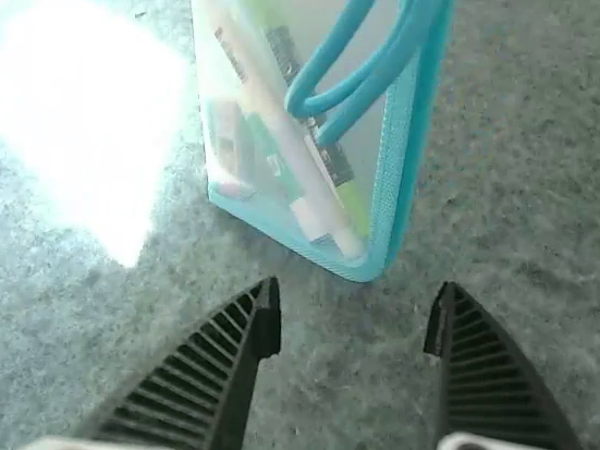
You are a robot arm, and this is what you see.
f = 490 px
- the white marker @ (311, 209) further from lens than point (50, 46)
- no
